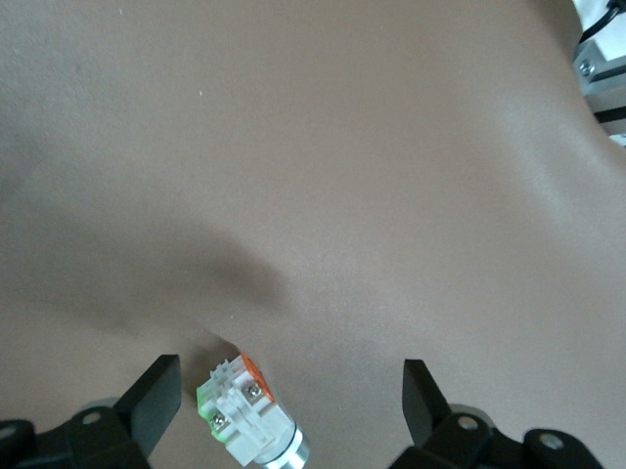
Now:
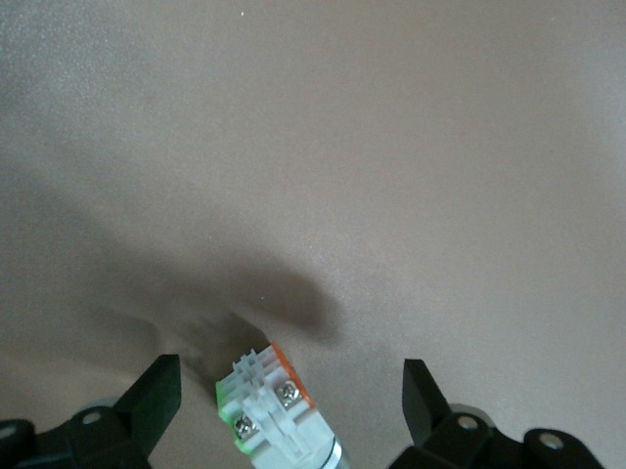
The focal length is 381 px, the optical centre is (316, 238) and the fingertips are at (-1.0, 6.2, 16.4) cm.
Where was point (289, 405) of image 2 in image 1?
[253, 401]
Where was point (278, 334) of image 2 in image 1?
[247, 345]
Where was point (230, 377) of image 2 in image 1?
[208, 383]
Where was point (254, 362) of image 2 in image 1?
[227, 370]
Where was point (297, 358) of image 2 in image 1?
[265, 363]
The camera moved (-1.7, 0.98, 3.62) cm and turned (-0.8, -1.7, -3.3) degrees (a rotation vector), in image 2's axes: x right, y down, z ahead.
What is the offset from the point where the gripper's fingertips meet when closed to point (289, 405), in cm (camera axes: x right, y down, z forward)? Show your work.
In image 1: (253, 401)
Lens distortion: small
Without the rotation = (253, 401) rotated by (0.8, 1.7, 3.3) degrees = (256, 390)
Shift in x = 256 - 289 = -33 px
Pixels from centre = 256 - 316 = -60 px
Depth = (focal length * move right - pixels from centre * move ahead) / shift = (381 * (-1.7) - (-60) * 3.62) / (-33) = (-647.7 - (-217.2)) / (-33) = -430.5 / (-33) = 13.0 cm
Right of the camera = (x - centre x) * depth / focal length = (289 - 316) * 13.0 / 381 = -0.9 cm
Down from the camera = (y - centre y) * depth / focal length = (405 - 238) * 13.0 / 381 = 5.7 cm
Offset = (right, down, depth) - fingertips = (-0.9, 5.7, 13.0) - (-1.0, 6.2, 16.4) = (0.1, -0.5, -3.4) cm
Is that point where the fingertips would close? maybe
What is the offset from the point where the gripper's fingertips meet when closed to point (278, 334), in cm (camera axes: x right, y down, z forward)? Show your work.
In image 1: (247, 345)
Lens distortion: small
Without the rotation = (247, 345) rotated by (0.8, 1.7, 3.3) degrees = (253, 335)
Shift in x = 253 - 278 = -25 px
Pixels from centre = 253 - 316 = -63 px
Depth = (focal length * move right - pixels from centre * move ahead) / shift = (381 * (-1.7) - (-63) * 3.62) / (-25) = (-647.7 - (-228.06)) / (-25) = -419.64 / (-25) = 16.8 cm
Right of the camera = (x - centre x) * depth / focal length = (278 - 316) * 16.8 / 381 = -1.7 cm
Down from the camera = (y - centre y) * depth / focal length = (334 - 238) * 16.8 / 381 = 4.2 cm
Offset = (right, down, depth) - fingertips = (-1.7, 4.2, 16.8) - (-1.0, 6.2, 16.4) = (-0.7, -2.0, 0.4) cm
Is that point where the fingertips would close? no
